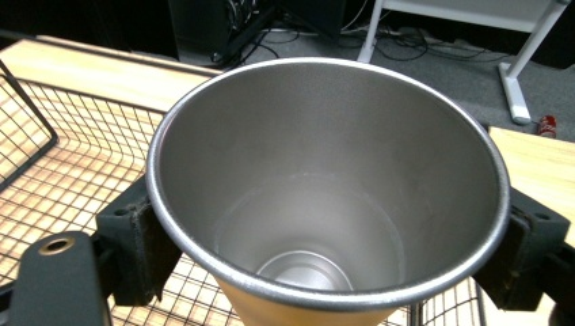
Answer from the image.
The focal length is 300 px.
The white stand leg @ (510, 82) has a depth from the camera of 142.6 cm.
The wooden table @ (536, 152) is at a depth of 30.6 cm.
Between the surface at (567, 139) and the steel cup @ (326, 197), the nearer to the camera turns out to be the steel cup @ (326, 197).
